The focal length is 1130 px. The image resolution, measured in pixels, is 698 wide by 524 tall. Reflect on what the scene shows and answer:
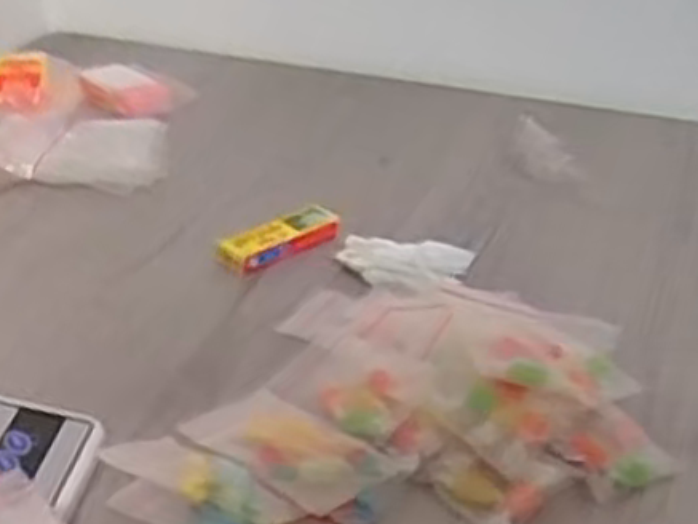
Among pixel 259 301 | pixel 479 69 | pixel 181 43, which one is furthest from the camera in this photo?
pixel 181 43

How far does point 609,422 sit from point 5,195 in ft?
1.501

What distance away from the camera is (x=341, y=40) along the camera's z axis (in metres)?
1.022

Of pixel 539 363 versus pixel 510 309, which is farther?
pixel 510 309

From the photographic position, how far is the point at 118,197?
798 mm

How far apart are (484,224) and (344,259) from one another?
143mm

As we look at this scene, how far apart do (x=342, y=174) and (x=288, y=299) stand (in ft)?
0.527

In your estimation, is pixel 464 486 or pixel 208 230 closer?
pixel 464 486

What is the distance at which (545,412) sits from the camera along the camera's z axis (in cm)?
54.6

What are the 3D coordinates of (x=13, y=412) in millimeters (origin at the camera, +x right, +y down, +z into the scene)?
(-167, 75, 560)

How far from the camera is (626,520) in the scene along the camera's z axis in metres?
0.523

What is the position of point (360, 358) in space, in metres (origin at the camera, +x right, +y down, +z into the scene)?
(0.006, 0.051, 0.599)

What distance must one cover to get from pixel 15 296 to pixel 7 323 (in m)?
0.029

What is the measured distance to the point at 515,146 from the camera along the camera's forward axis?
32.96 inches

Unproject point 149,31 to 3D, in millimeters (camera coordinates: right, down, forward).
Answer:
(-190, -220, 1069)

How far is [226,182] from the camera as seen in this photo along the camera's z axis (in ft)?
2.650

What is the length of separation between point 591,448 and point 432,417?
79 millimetres

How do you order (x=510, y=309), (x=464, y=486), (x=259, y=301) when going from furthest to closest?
1. (x=259, y=301)
2. (x=510, y=309)
3. (x=464, y=486)

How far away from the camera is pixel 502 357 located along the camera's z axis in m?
0.537

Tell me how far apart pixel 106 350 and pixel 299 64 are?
483 millimetres

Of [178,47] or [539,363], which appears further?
[178,47]

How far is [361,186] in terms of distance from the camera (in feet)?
2.696

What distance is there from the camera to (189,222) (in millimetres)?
782
